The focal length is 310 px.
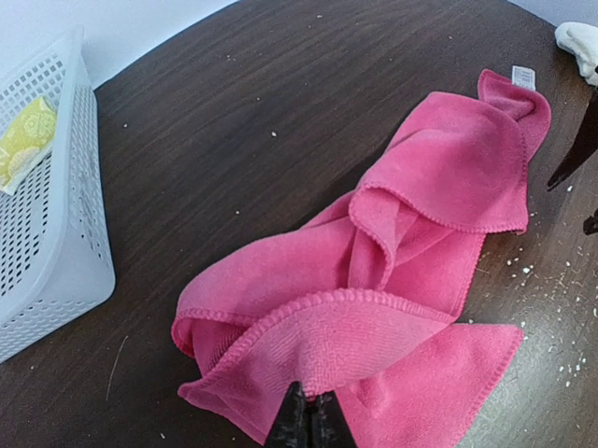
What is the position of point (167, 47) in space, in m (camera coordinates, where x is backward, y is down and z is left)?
(-0.362, -0.264, 0.197)

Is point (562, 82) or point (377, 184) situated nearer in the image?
point (377, 184)

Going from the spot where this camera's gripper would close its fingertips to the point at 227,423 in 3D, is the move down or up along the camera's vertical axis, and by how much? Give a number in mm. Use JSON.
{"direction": "down", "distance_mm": 66}

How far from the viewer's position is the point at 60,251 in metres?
0.128

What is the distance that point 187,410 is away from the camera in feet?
0.571

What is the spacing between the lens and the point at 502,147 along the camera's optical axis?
209 millimetres

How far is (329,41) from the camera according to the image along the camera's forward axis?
12.54 inches

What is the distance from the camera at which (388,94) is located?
271 mm

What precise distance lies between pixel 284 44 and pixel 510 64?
27.4cm

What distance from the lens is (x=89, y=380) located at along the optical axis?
0.607 ft

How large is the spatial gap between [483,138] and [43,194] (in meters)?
0.433

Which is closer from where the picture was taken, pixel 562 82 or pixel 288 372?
pixel 288 372

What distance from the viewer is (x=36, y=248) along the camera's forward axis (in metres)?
0.233

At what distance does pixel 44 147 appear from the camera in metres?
0.270

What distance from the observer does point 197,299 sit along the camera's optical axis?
161 millimetres

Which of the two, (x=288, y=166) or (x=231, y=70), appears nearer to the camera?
(x=288, y=166)

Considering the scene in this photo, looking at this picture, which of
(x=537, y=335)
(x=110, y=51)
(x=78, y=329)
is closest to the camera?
(x=537, y=335)

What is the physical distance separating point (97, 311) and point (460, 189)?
0.289 m

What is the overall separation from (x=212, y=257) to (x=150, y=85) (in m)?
0.255

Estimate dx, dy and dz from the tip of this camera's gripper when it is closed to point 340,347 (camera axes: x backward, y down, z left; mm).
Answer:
(-3, -17, -10)

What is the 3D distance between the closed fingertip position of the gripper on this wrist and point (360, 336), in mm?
26

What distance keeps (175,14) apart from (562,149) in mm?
542

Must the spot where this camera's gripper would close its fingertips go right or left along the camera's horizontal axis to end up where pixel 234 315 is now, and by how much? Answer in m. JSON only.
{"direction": "left", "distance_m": 0.040}

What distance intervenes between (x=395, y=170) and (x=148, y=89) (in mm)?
311

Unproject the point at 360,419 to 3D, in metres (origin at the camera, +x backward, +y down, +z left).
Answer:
(-0.156, 0.105, -0.030)

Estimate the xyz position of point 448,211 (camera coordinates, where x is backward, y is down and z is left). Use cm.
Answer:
(-19.4, -1.5, -9.4)

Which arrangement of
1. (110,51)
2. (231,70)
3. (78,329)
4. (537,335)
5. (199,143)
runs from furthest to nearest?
(110,51)
(231,70)
(199,143)
(78,329)
(537,335)
